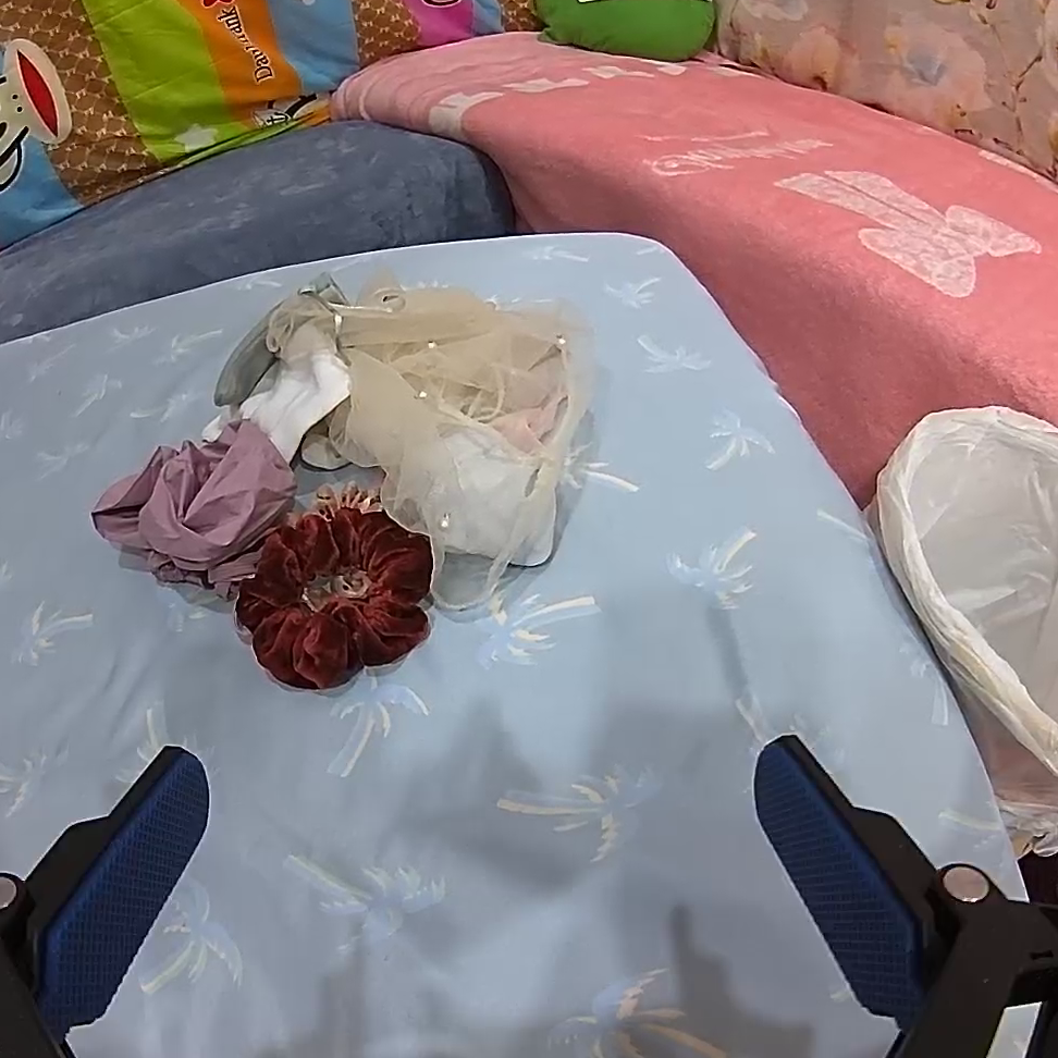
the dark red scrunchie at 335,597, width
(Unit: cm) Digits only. 8.7
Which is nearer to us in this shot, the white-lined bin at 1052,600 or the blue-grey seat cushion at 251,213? white-lined bin
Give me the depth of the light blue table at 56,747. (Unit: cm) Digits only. 25.5
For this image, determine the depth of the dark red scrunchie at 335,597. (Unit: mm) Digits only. 283
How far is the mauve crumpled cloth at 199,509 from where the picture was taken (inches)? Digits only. 10.8
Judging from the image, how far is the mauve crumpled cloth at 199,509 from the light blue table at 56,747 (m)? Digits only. 0.133
